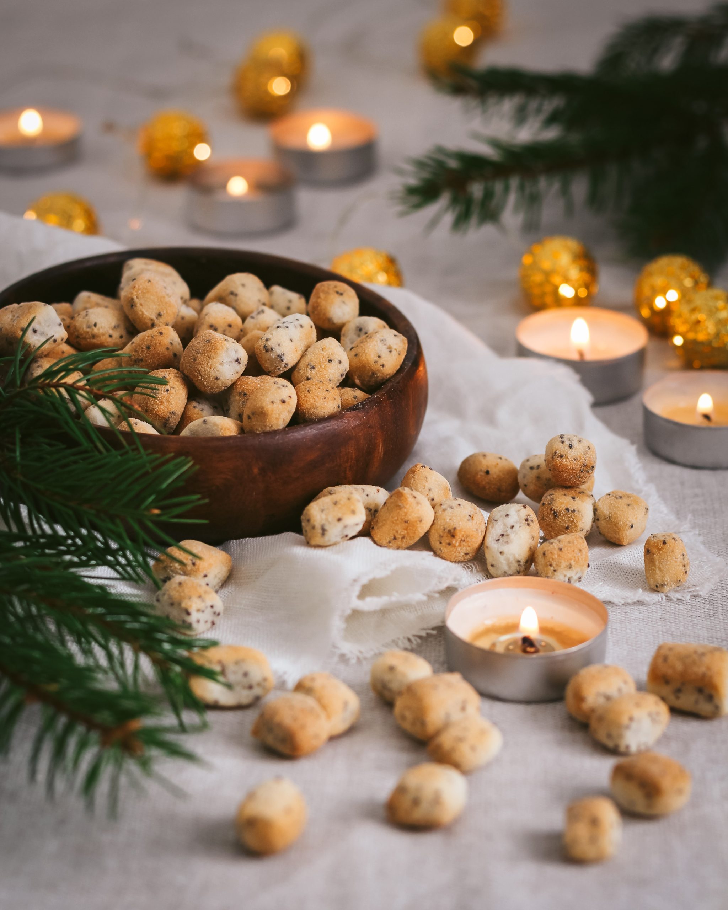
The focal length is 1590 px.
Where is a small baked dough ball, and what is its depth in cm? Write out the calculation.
Location: (234, 673)
Edge pixels: (189, 677), (272, 674)
Size in pixels = sqrt((272 - 189)^2 + (677 - 674)^2) = 83 px
Physical size ≈ 1.9 cm
Depth = focal length * physical size / size in pixels = 1590 * 1.9 / 83 = 36.4 cm
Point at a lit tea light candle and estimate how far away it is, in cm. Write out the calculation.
Location: (523, 635)
Edge pixels: (445, 641), (605, 631)
Size in pixels = sqrt((605 - 445)^2 + (641 - 631)^2) = 160 px
Physical size ≈ 3.8 cm
Depth = focal length * physical size / size in pixels = 1590 * 3.8 / 160 = 37.8 cm
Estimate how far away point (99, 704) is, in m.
0.33
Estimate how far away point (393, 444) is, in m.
0.41
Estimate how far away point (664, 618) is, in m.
0.39
